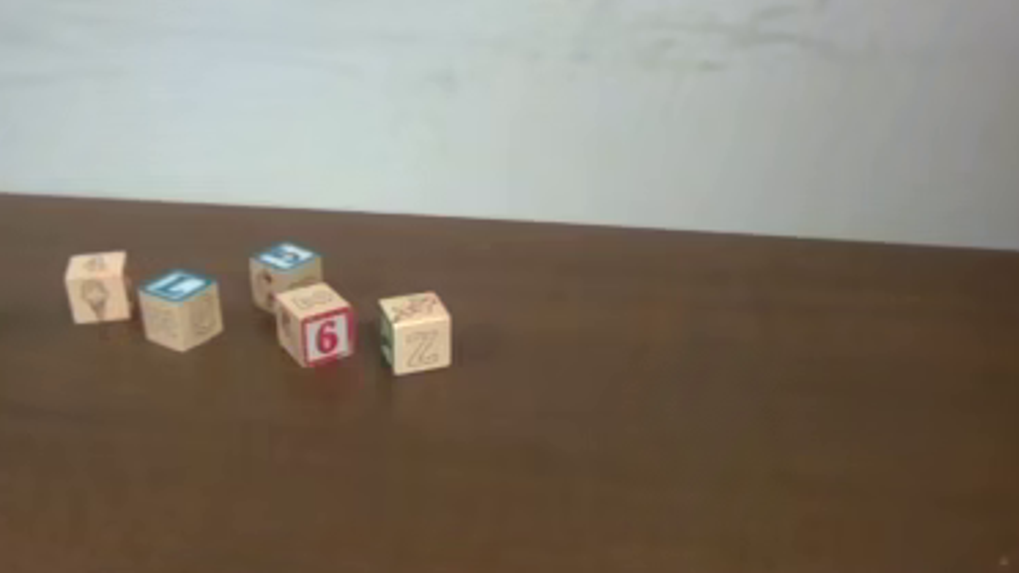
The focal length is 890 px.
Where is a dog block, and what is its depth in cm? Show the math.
Position in the image: (97, 283)
Edge pixels: (93, 256), (101, 322)
Size in the image = √((101 − 93)² + (322 − 256)²) = 66 px
True size ≈ 3.7 cm
Depth = focal length × true size / size in the image = 890 × 3.7 / 66 = 49.9 cm
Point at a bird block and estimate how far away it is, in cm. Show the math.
Position in the image: (316, 316)
Edge pixels: (278, 334), (352, 315)
Size in the image = √((352 − 278)² + (334 − 315)²) = 76 px
True size ≈ 4.0 cm
Depth = focal length × true size / size in the image = 890 × 4.0 / 76 = 46.8 cm
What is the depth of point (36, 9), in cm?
60.2
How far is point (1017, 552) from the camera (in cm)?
34.5
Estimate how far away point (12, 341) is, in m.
0.479
